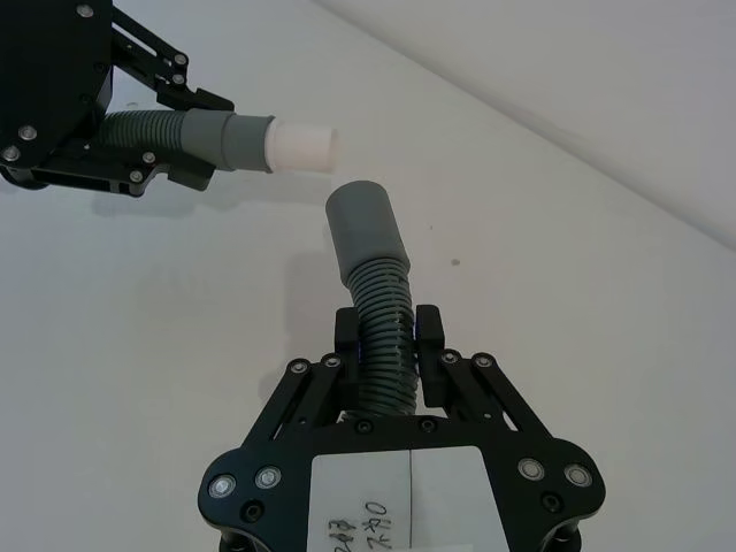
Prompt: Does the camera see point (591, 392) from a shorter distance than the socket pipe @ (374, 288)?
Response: No.

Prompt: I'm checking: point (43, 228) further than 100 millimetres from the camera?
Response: Yes.

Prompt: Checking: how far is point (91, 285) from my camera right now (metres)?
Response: Approx. 0.269 metres.

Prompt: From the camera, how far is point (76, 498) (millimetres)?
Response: Approx. 211 millimetres.

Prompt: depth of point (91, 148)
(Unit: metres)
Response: Approx. 0.179 metres.

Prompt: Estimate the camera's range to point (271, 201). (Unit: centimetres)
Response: Approx. 30.7 centimetres.

